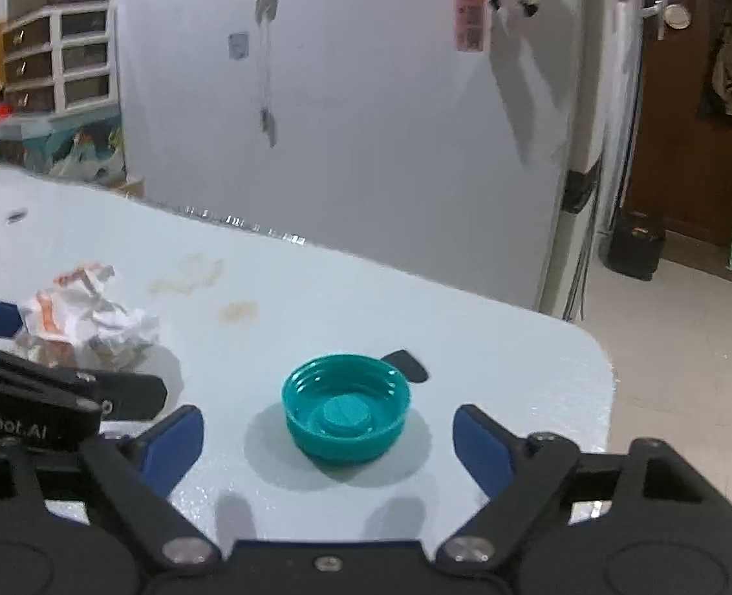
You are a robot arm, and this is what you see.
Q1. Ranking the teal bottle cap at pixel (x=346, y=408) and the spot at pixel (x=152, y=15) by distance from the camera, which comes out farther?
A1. the spot at pixel (x=152, y=15)

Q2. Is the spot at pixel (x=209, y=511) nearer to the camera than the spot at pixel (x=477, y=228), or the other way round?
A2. the spot at pixel (x=209, y=511)

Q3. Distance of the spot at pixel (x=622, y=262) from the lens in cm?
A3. 196.2 centimetres

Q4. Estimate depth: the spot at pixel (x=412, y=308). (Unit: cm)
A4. 26.6 centimetres

